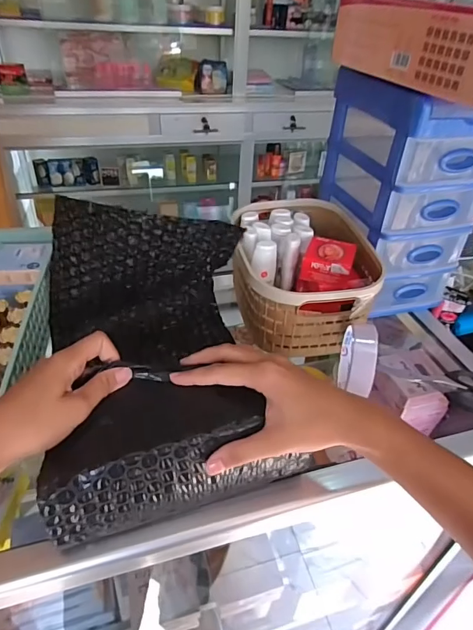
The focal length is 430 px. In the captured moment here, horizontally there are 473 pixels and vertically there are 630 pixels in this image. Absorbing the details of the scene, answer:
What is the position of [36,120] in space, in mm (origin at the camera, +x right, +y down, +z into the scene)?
(-771, -751, 1658)

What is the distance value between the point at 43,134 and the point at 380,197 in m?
1.623

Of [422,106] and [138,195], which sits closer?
[422,106]

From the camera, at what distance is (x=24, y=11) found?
1.469 meters

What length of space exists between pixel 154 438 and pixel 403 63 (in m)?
0.414

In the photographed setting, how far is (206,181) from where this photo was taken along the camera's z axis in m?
1.850

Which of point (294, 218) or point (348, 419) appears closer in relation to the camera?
point (348, 419)

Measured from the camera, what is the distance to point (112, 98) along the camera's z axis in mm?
1714

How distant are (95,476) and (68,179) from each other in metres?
1.626

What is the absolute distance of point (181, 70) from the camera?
1.772 metres

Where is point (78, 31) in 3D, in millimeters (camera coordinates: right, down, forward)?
(-625, -1124, 1710)

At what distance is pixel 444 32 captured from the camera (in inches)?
14.68

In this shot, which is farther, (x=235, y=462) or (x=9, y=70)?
(x=9, y=70)

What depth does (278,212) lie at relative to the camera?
592 millimetres

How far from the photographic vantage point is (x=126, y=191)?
70.18 inches

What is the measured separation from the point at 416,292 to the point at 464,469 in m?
0.298

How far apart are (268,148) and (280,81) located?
40.0 centimetres

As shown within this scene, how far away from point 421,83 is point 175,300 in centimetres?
35.4

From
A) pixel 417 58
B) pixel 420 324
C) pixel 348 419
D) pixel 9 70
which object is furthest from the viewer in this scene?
pixel 9 70

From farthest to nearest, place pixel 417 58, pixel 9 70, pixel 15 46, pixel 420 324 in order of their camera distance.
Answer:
pixel 15 46
pixel 9 70
pixel 420 324
pixel 417 58

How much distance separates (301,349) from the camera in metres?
0.498

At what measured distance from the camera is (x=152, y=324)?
536mm

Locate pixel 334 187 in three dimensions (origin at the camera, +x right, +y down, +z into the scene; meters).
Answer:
(0.136, -0.177, 0.596)
